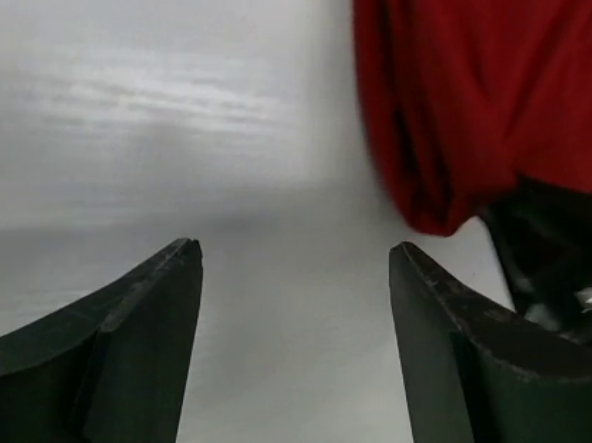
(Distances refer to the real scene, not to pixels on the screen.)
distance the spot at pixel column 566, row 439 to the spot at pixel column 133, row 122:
17.2 centimeters
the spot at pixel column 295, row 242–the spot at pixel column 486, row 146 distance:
9.7 centimeters
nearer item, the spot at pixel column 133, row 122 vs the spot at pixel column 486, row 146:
the spot at pixel column 133, row 122
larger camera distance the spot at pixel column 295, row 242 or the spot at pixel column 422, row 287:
the spot at pixel column 295, row 242
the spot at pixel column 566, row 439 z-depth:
6.7 centimeters
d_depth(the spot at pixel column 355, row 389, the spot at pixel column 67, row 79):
10.1 centimeters
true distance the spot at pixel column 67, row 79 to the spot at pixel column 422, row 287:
13.3 centimeters
